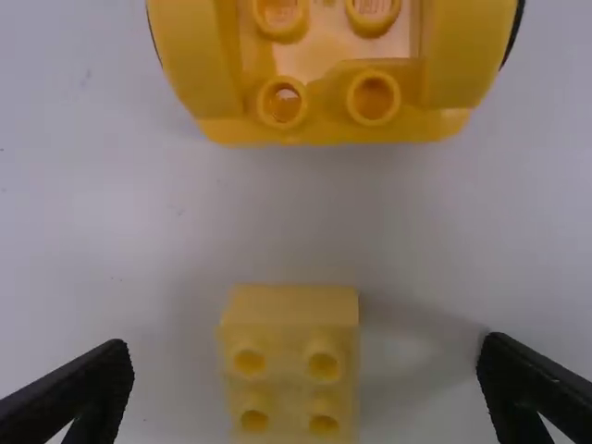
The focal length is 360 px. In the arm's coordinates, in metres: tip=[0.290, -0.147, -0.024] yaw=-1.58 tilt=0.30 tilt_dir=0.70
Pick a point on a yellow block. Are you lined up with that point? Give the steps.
Yellow block: pixel (289, 319)
Spot straight below the gripper: (305, 356)
Gap right in the picture ~ -0.002 m
Gap up in the picture ~ 0.015 m
Picture right, in the arm's axes = (cos(yaw), sin(yaw)) = (cos(-1.58), sin(-1.58)) = (-0.009, -1.000)
Picture up, in the arm's axes = (-sin(yaw), cos(yaw)) = (1.000, -0.009)
Move = gap right * picture right + gap up * picture up = -0.002 * (-0.009, -1.000) + 0.015 * (1.000, -0.009) = (0.015, 0.002) m
Target = tip + move = (0.290, -0.147) + (0.015, 0.002) = (0.305, -0.145) m
Distance to move = sqrt(0.015**2 + 0.002**2) = 0.015 m
Lined up (within 0.02 m)? 0.015 < 0.02, so yes
